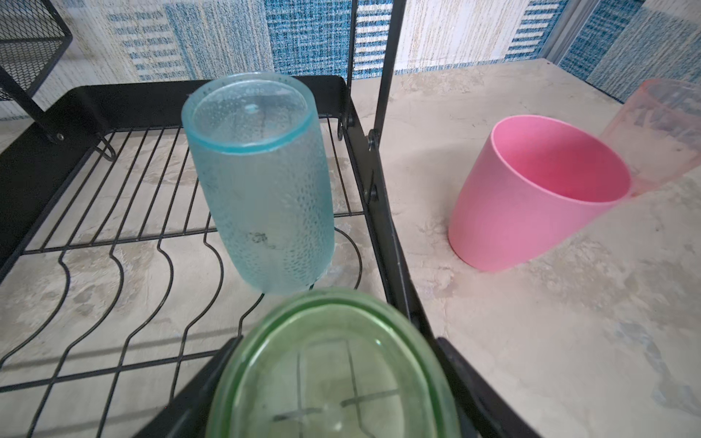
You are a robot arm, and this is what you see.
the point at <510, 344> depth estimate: 18 cm
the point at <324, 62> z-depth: 42 cm
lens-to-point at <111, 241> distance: 19 cm
